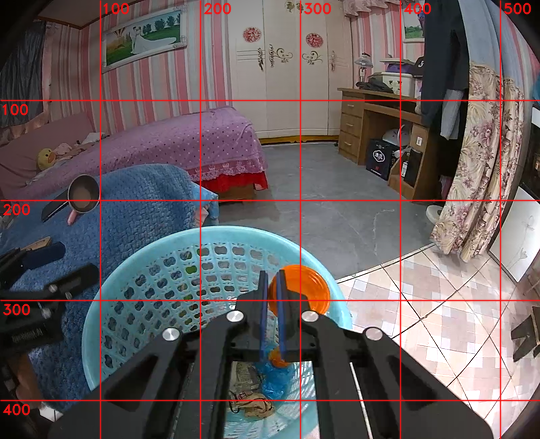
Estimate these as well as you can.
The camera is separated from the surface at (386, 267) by eighty-one centimetres.
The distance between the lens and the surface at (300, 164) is one hundred eighty-five centimetres.
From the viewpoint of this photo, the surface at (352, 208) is one hundred twenty centimetres away.
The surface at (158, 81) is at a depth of two hundred seven centimetres.
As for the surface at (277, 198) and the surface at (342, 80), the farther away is the surface at (342, 80).
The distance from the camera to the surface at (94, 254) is twenty-one centimetres.
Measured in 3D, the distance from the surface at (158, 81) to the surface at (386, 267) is three hundred twenty-two centimetres.
